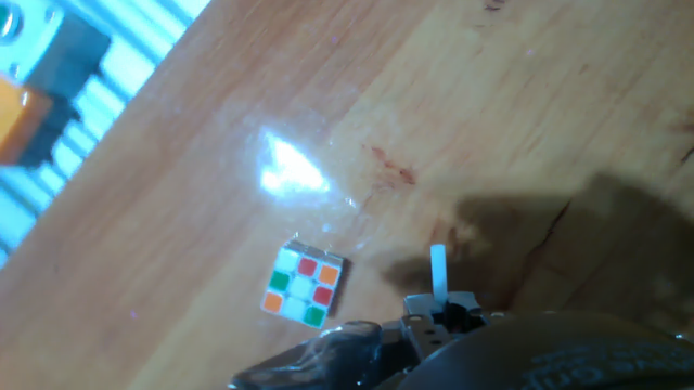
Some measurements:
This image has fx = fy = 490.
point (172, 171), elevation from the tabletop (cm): 0
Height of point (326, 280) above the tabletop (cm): 5
